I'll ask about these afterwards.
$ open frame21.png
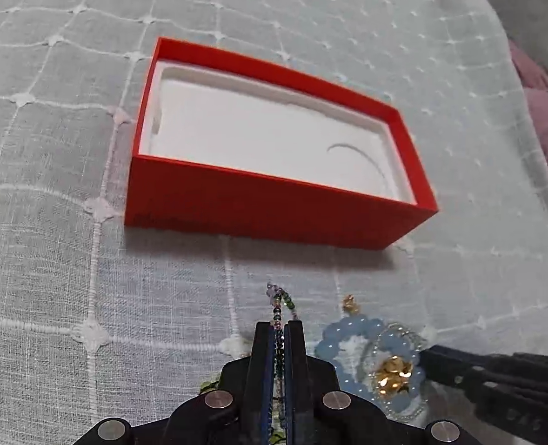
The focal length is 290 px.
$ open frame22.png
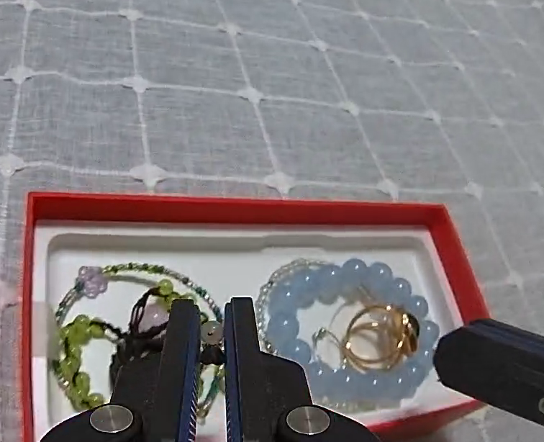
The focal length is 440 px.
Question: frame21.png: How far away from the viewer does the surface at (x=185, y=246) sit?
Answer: 18 cm.

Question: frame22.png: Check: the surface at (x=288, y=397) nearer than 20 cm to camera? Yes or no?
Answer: Yes.

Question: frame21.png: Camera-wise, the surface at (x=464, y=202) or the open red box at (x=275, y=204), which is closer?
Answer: The open red box at (x=275, y=204).

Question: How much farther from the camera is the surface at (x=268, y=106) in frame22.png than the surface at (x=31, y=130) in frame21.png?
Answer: 16 cm.

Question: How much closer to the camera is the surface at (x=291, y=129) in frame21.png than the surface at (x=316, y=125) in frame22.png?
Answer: 13 cm.

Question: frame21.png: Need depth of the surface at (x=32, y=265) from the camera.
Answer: 13 cm.

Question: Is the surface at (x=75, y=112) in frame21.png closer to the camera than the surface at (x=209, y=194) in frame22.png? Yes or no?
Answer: Yes.

